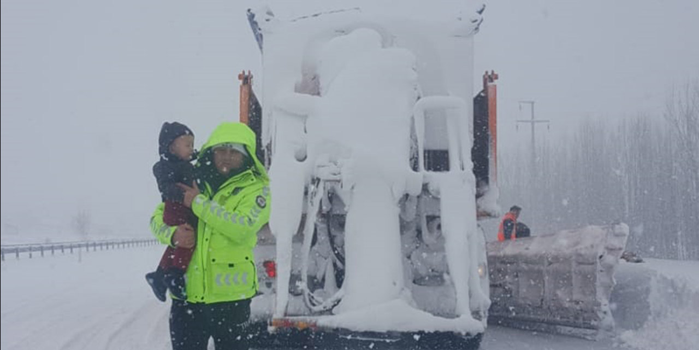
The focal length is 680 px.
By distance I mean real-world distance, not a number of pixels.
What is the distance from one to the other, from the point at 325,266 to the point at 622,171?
106ft

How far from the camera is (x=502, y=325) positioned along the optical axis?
7.68m

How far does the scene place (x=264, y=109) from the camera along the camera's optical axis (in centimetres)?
616

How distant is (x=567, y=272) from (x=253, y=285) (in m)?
4.32

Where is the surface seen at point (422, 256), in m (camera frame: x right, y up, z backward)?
(0.61, -0.67, -5.58)

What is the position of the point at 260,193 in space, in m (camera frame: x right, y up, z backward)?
(-0.43, -0.09, -3.26)

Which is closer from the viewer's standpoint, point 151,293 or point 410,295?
point 410,295

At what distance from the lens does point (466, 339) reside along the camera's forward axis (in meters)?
5.99

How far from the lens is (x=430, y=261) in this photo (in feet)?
18.2

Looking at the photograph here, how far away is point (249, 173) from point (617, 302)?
18.3 ft

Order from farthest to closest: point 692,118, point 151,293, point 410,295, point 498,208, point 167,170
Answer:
point 692,118 > point 151,293 > point 498,208 > point 410,295 > point 167,170

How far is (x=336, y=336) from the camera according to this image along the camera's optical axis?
19.9ft

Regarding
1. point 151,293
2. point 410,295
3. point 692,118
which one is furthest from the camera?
point 692,118

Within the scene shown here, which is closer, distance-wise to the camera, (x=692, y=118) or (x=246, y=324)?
(x=246, y=324)

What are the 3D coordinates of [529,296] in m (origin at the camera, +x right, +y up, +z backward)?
(1.89, -1.27, -7.11)

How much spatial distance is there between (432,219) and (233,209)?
110 inches

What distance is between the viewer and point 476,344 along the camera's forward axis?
611 centimetres

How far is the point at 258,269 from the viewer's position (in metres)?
5.61

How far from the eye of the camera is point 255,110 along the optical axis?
6.77 m

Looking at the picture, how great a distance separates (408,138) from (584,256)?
98.1 inches

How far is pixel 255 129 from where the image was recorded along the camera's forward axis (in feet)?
22.0

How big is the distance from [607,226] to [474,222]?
2289 millimetres

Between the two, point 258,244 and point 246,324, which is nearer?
point 246,324
